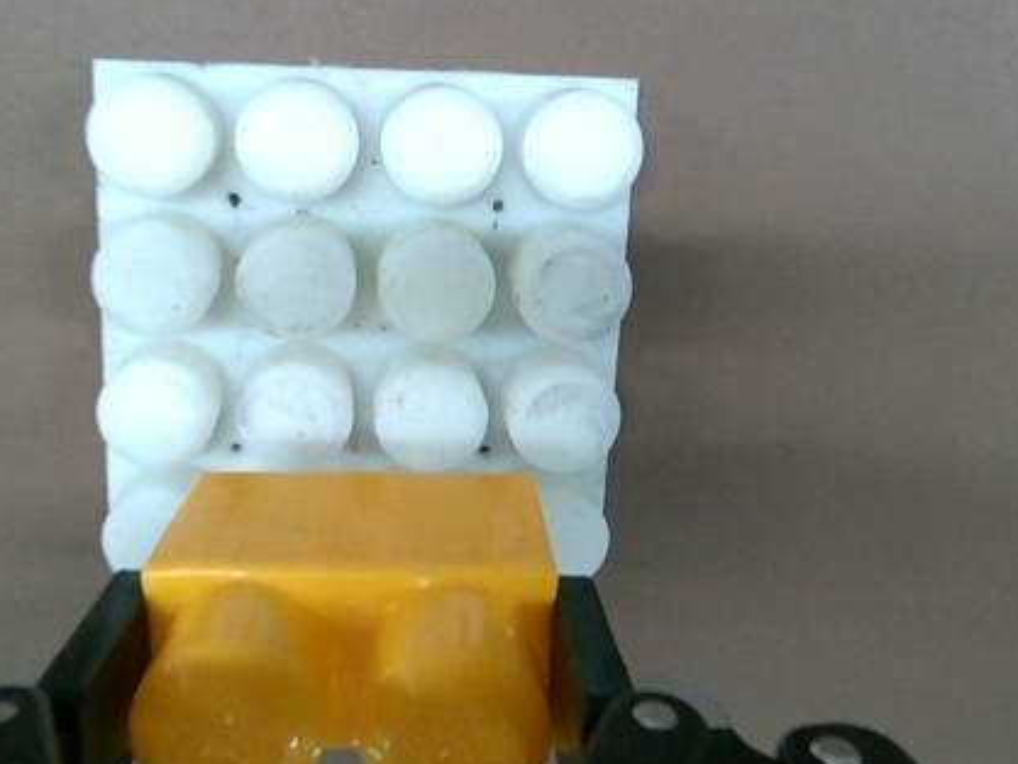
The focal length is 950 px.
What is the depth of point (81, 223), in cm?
23.1
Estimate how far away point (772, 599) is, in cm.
26.2
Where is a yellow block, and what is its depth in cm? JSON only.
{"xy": [345, 662], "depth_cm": 14.1}
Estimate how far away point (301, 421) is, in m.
0.223
